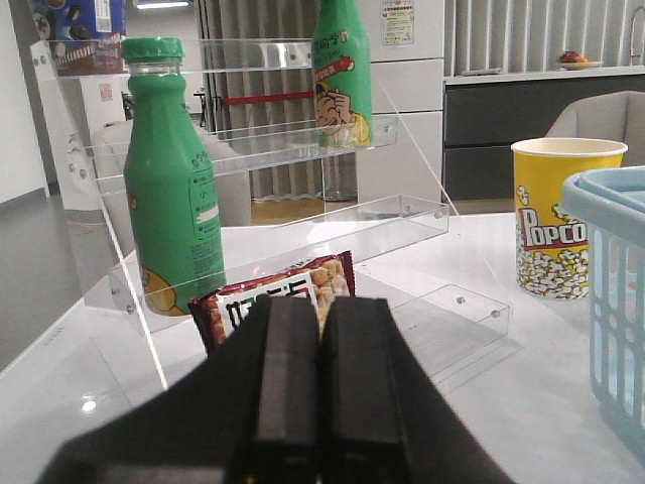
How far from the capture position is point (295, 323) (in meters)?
0.105

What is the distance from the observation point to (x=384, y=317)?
0.105 m

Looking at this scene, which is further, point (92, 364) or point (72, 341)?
point (72, 341)

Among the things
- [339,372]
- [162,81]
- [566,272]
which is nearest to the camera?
[339,372]

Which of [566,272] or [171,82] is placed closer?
[171,82]

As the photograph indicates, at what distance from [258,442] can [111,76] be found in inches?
18.16

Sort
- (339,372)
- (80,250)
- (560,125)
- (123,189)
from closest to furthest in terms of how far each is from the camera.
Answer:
(339,372) < (123,189) < (80,250) < (560,125)

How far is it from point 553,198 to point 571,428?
0.257m

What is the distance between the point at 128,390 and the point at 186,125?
0.261 m

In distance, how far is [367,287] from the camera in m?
0.659

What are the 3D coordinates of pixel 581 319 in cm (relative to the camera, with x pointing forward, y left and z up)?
(54.4, -28.1, -10.9)

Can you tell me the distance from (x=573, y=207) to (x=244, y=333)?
31.6 cm

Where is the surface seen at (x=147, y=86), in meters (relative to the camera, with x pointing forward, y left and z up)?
(0.346, 0.122, 0.093)

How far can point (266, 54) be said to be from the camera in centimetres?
56.9

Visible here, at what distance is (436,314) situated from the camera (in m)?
0.574

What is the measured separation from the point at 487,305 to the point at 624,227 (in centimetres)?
30.4

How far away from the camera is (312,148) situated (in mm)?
515

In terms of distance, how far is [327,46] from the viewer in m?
0.526

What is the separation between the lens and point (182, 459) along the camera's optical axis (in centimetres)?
6.1

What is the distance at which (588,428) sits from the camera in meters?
0.385

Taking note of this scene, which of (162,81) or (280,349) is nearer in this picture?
(280,349)

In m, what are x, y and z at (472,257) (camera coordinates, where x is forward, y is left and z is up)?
(0.733, -0.220, -0.056)

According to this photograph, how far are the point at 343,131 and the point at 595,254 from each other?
275 millimetres
